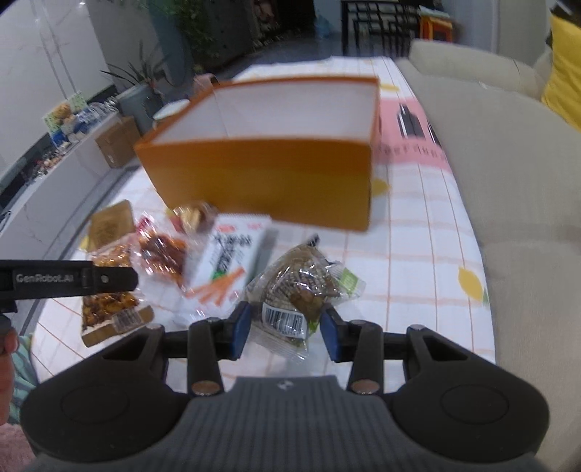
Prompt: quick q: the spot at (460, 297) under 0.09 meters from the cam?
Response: no

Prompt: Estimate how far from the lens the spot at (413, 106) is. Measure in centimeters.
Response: 49.1 centimeters.

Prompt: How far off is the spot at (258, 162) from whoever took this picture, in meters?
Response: 0.262 meters.

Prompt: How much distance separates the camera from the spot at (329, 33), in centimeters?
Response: I'd say 362.3 centimeters.

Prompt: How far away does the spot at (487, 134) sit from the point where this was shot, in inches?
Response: About 16.0 inches from the camera.

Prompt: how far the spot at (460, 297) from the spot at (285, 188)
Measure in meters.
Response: About 0.211 meters apart.

